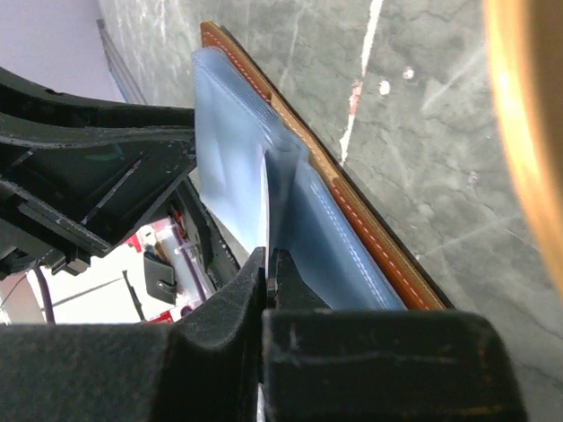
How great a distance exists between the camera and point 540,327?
77 millimetres

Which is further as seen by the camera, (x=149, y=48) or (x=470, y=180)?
(x=149, y=48)

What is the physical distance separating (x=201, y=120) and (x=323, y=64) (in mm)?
83

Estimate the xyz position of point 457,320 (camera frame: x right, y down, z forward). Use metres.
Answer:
(0.016, 0.010, 0.034)

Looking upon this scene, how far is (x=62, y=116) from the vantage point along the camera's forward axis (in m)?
0.201

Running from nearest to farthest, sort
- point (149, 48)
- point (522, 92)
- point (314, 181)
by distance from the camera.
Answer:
point (522, 92) → point (314, 181) → point (149, 48)

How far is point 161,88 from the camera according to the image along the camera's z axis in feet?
1.060

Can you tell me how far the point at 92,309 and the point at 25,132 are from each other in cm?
297.0

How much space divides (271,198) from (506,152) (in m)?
0.085

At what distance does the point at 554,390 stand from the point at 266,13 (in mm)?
132

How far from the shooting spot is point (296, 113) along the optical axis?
0.137 meters

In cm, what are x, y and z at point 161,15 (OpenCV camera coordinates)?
(-7.7, -12.6, 25.1)

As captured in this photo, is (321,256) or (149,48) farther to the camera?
(149,48)

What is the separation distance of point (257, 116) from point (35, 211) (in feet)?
0.388

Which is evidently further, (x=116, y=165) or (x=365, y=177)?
(x=116, y=165)

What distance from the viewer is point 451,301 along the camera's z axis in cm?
9.8

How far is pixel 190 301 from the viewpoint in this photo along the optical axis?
2.279 ft

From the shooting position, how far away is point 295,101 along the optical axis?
0.134 m

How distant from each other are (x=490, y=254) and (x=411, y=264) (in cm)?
2.6

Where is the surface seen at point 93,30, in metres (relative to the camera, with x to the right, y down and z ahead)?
(-0.265, -0.255, 0.547)

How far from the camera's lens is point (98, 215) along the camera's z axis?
8.05 inches

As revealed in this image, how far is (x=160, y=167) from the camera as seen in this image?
208mm

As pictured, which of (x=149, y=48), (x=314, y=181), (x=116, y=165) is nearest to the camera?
(x=314, y=181)
